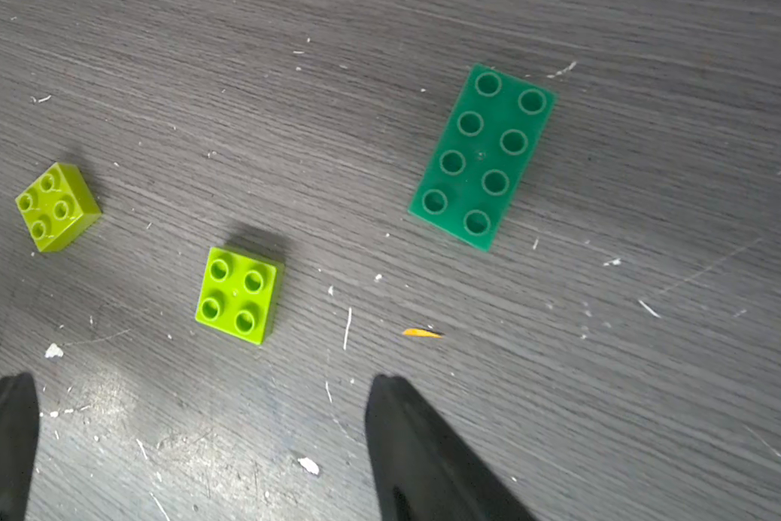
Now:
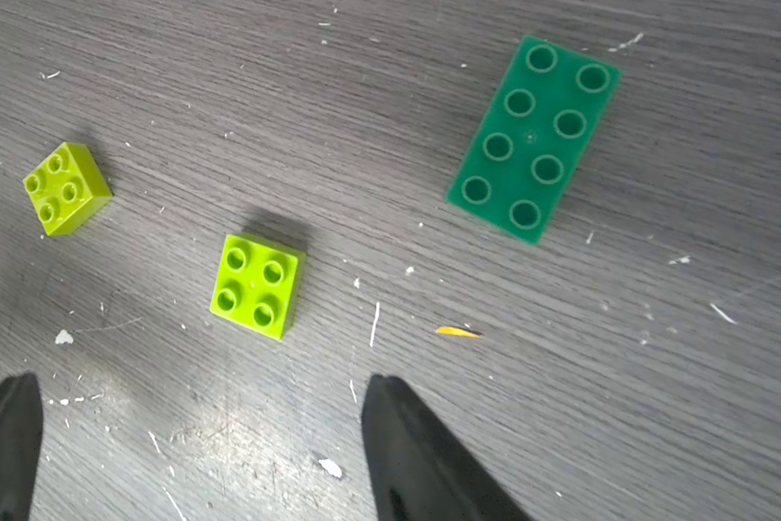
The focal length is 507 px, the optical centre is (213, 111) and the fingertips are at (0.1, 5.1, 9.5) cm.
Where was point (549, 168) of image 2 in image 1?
[496, 181]
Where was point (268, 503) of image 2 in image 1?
[251, 503]
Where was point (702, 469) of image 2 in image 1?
[636, 449]
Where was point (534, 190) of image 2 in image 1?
[484, 201]
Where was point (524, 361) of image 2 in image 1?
[480, 358]
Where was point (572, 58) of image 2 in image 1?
[514, 84]
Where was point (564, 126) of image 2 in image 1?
[509, 144]
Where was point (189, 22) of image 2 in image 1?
[174, 50]
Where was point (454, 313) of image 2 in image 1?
[418, 316]
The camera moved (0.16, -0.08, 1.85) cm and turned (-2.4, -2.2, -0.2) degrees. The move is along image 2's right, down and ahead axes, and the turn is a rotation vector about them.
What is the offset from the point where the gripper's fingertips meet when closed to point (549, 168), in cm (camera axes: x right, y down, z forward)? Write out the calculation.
In image 1: (496, 181)
Lens distortion: small
Corrected for the turn = (496, 181) rotated by (2.4, 2.2, 0.2) degrees = (520, 162)
Disparity in x = 520 − 549 = -29 px
Pixels from centre = 520 − 213 = 307 px
Depth = (focal length × move right − pixels from centre × move ahead) ÷ disparity = (507 × 0.16 − 307 × 1.85) ÷ (-29) = (81.12 − 567.95) ÷ (-29) = -486.83 ÷ (-29) = 16.8 cm
Right of the camera = (x − centre x) × depth ÷ focal length = (549 − 213) × 16.8 ÷ 507 = 11.1 cm
Down from the camera = (y − centre y) × depth ÷ focal length = (168 − 111) × 16.8 ÷ 507 = 1.9 cm
From the fingertips = (right, down, depth) − fingertips = (11.1, 1.9, 16.8) − (0.1, 5.1, 9.5) = (11.0, -3.2, 7.3) cm
If I closed now, would that point be between the fingertips? no
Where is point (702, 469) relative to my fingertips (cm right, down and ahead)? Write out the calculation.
In image 1: (636, 449)
Lens distortion: small
Corrected for the turn = (636, 449) rotated by (2.4, 2.2, 0.2) degrees = (657, 431)
Disparity in x = 657 − 702 = -45 px
Pixels from centre = 657 − 213 = 444 px
Depth = (focal length × move right − pixels from centre × move ahead) ÷ disparity = (507 × 0.16 − 444 × 1.85) ÷ (-45) = (81.12 − 821.4) ÷ (-45) = -740.28 ÷ (-45) = 16.5 cm
Right of the camera ≈ 16.0 cm
Down from the camera ≈ 10.9 cm
From the fingertips = (right, down, depth) − fingertips = (16.0, 10.9, 16.5) − (0.1, 5.1, 9.5) = (15.9, 5.8, 7.0) cm
If I closed now, would that point be between the fingertips? no
